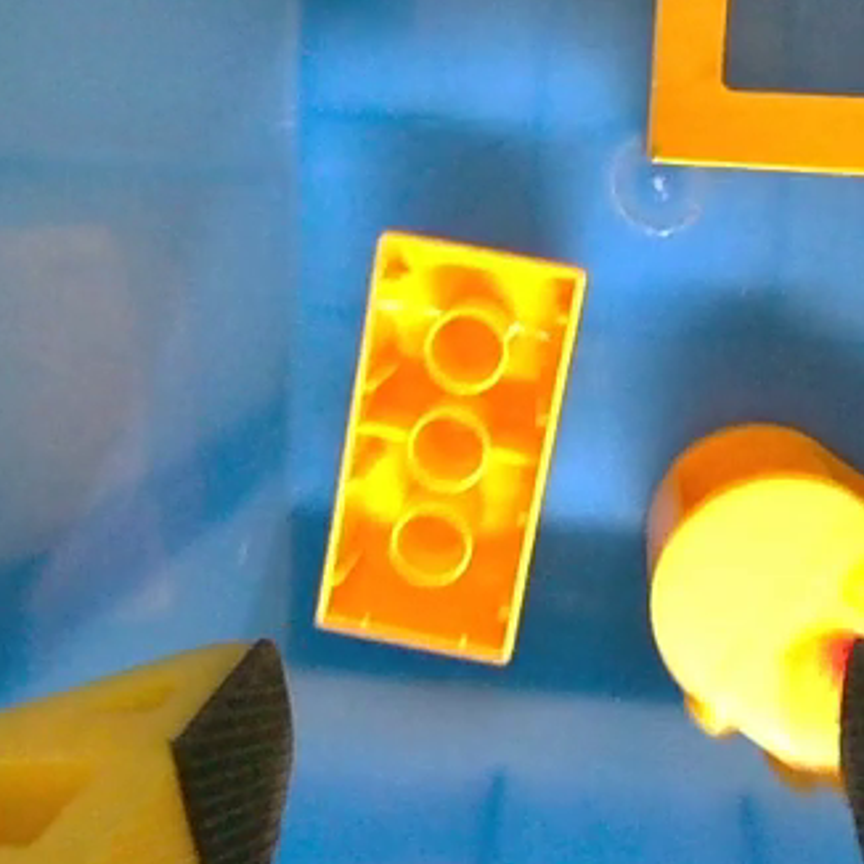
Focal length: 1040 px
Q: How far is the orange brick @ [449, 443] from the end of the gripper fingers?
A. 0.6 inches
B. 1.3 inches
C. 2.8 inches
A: C. 2.8 inches
